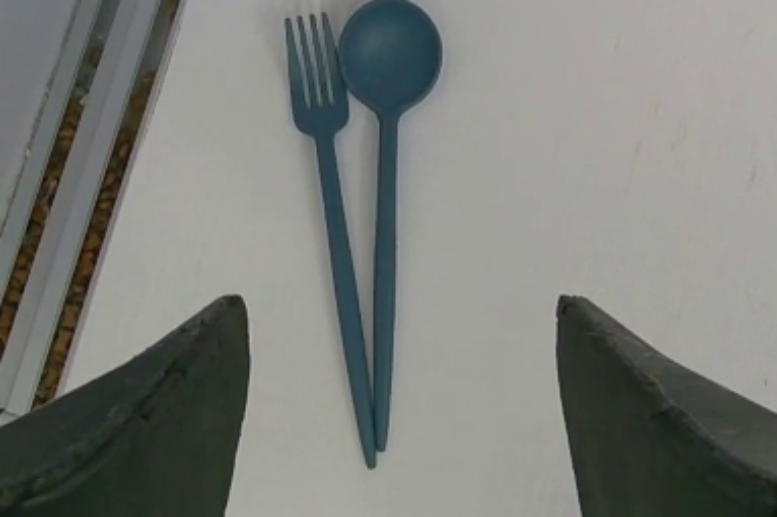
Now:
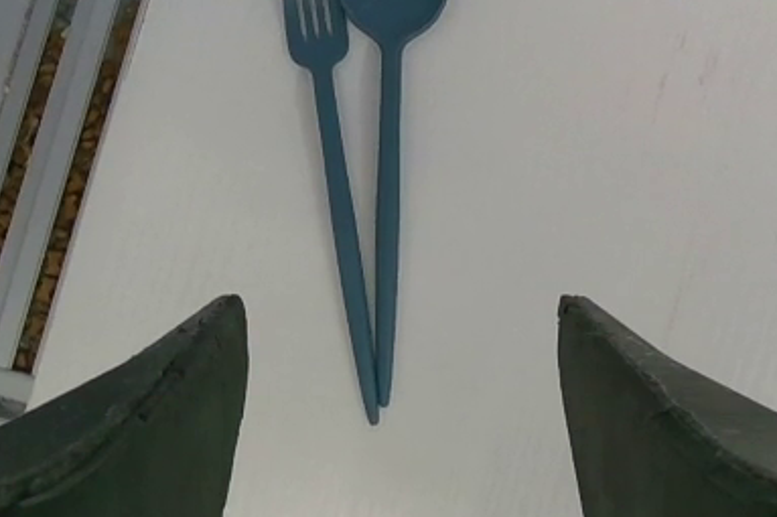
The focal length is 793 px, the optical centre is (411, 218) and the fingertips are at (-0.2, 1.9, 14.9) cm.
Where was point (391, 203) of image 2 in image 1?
[388, 257]
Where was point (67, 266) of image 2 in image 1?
[84, 320]
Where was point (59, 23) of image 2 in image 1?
[78, 91]
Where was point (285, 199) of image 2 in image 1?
[289, 254]
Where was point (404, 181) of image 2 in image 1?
[400, 237]
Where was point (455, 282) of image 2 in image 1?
[448, 332]
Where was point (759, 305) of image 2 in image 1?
[732, 354]
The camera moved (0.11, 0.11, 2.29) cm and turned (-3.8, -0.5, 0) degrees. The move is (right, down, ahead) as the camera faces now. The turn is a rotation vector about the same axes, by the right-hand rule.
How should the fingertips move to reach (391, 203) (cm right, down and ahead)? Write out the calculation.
In image 1: (388, 257)
Lens distortion: small
Without the rotation = (388, 257) rotated by (3.8, 0.5, 0) degrees = (395, 204)
Shift in x = 395 - 391 = 4 px, too small to triangulate
Depth: about 29.0 cm
Right of the camera = (x - centre x) * depth / focal length = (391 - 411) * 29.0 / 793 = -0.7 cm
Down from the camera = (y - centre y) * depth / focal length = (203 - 218) * 29.0 / 793 = -0.5 cm
Offset = (right, down, depth) - fingertips = (-0.7, -0.5, 29.0) - (-0.2, 1.9, 14.9) = (-0.5, -2.4, 14.1) cm
If I closed now, would that point be between the fingertips? no
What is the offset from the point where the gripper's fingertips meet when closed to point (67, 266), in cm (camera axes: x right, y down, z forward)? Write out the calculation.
In image 1: (84, 320)
Lens distortion: small
Without the rotation = (84, 320) rotated by (3.8, 0.5, 0) degrees = (94, 267)
Shift in x = 94 - 67 = 27 px
Pixels from centre = 94 - 411 = -317 px
Depth = (focal length * move right - pixels from centre * move ahead) / shift = (793 * 0.11 - (-317) * 2.29) / 27 = (87.23 - (-725.93)) / 27 = 813.16 / 27 = 30.1 cm
Right of the camera = (x - centre x) * depth / focal length = (67 - 411) * 30.1 / 793 = -13.1 cm
Down from the camera = (y - centre y) * depth / focal length = (266 - 218) * 30.1 / 793 = 1.8 cm
Offset = (right, down, depth) - fingertips = (-13.1, 1.8, 30.1) - (-0.2, 1.9, 14.9) = (-12.9, -0.1, 15.2) cm
If I closed now, would that point be between the fingertips? no
